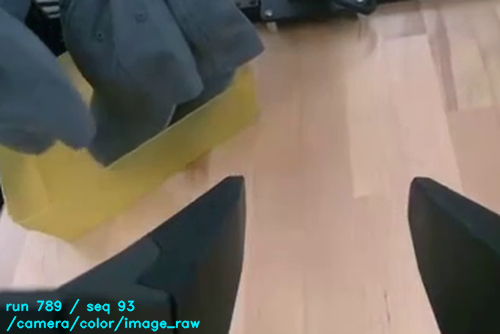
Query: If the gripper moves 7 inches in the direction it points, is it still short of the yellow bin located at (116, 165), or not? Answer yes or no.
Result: yes
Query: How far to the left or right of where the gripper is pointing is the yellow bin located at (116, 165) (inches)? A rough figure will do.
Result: left: 7 inches
